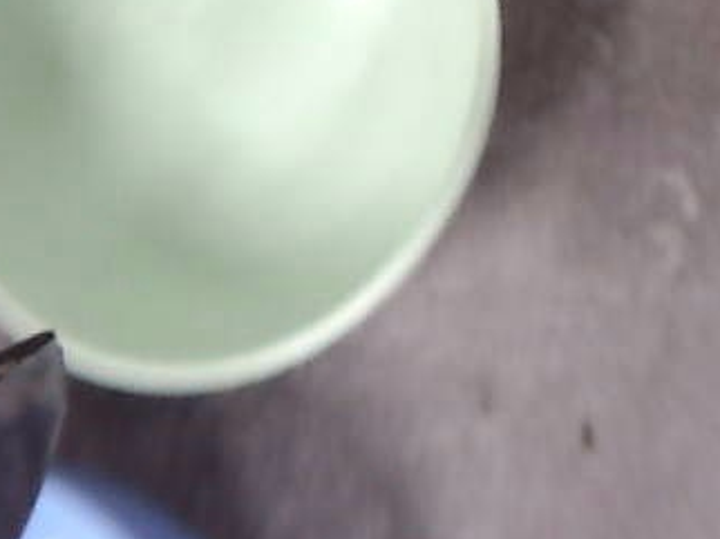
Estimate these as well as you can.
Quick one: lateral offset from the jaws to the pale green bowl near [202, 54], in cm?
5.7 centimetres to the left, approximately.
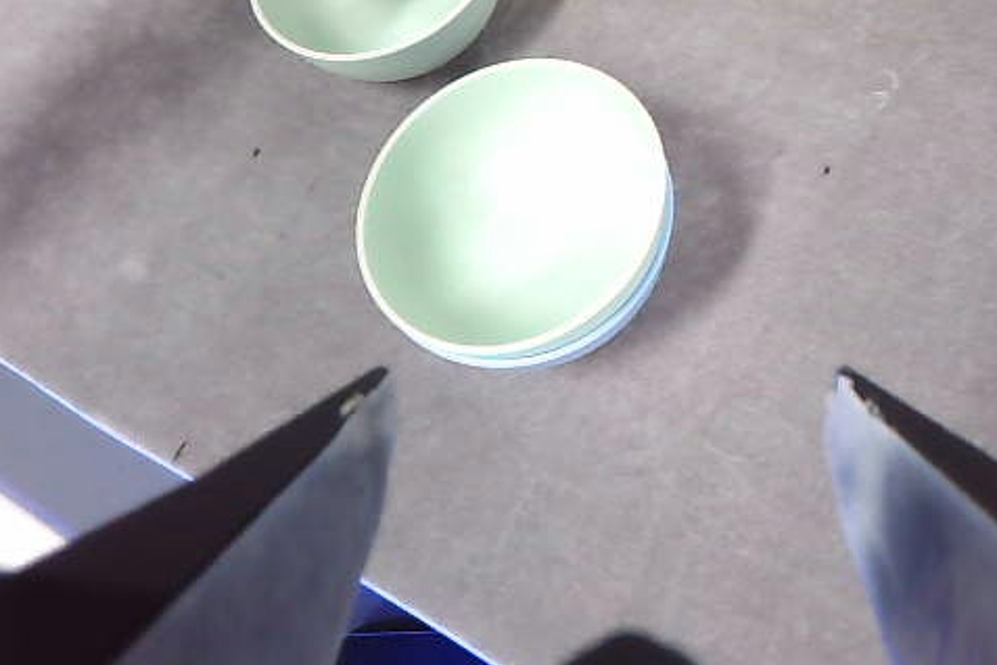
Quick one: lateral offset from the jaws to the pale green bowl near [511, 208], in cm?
4.9 centimetres to the left, approximately.
